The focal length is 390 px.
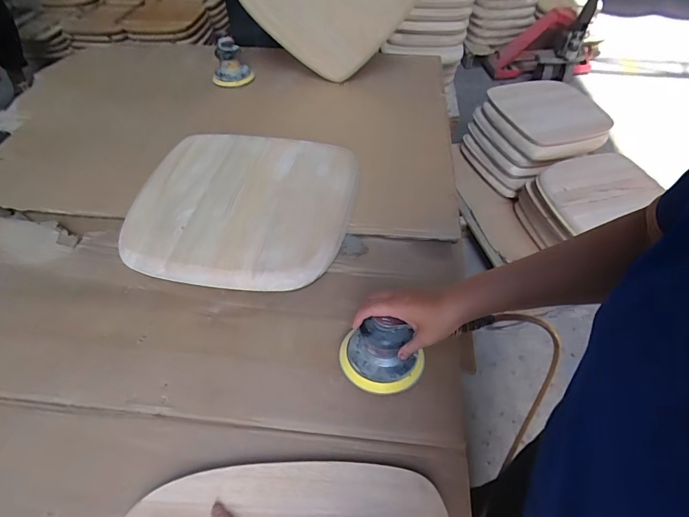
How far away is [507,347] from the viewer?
4.622 ft

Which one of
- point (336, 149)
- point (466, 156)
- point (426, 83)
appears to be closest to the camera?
point (336, 149)

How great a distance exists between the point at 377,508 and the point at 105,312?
52.6cm

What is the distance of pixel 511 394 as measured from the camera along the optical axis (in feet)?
4.51

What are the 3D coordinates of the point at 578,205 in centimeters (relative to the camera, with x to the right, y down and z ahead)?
(78.9, -18.0, 132.8)

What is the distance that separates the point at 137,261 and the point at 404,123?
86.2cm

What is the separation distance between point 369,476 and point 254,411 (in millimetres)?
184

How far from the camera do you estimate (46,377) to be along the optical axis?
59.9 cm

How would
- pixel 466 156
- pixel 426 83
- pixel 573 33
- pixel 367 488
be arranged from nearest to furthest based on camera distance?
1. pixel 367 488
2. pixel 426 83
3. pixel 466 156
4. pixel 573 33

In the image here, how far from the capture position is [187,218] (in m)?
0.74

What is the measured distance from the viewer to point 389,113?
3.882 feet

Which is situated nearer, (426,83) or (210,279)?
(210,279)

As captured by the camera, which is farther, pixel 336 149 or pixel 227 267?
pixel 336 149

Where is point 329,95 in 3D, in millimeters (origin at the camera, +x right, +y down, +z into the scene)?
(-42, -471, 1141)

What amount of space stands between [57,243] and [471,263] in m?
1.30

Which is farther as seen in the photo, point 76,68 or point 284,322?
point 76,68

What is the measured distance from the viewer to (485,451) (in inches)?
49.28

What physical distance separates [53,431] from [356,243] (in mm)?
545

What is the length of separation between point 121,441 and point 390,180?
1052 mm

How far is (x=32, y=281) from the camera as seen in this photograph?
0.69m

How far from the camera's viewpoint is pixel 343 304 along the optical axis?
664mm

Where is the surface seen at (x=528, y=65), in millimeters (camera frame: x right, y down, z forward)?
(1096, -1147, 2348)

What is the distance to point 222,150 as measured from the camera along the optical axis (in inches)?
32.98
